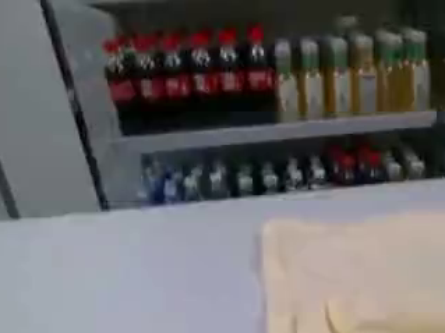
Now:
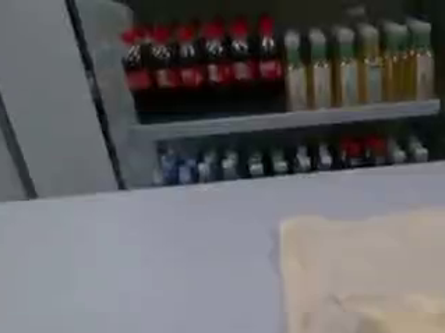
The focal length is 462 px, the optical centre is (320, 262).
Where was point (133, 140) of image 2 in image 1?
[115, 152]
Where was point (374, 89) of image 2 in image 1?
[368, 100]
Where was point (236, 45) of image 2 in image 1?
[224, 54]
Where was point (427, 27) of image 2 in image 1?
[422, 36]
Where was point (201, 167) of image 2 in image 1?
[188, 181]
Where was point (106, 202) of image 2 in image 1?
[75, 227]
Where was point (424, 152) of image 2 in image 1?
[420, 165]
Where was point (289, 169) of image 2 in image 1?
[279, 182]
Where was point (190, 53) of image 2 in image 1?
[175, 63]
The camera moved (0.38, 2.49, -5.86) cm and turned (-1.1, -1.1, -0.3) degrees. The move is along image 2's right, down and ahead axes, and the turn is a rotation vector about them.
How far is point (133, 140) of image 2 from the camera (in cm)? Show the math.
Match in image 1: (115, 152)
Lens distortion: small
Without the rotation = (115, 152) rotated by (1.1, 1.1, 0.3) degrees = (125, 142)
Disparity in x = 125 - 133 = -8 px, too small to triangulate
Estimated depth ~ 129.7 cm
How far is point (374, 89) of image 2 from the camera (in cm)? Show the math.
Match in image 1: (368, 100)
Lens distortion: small
Without the rotation = (368, 100) rotated by (1.1, 1.1, 0.3) degrees = (378, 90)
Disparity in x = 378 - 374 = 4 px, too small to triangulate
Estimated depth ~ 130.3 cm
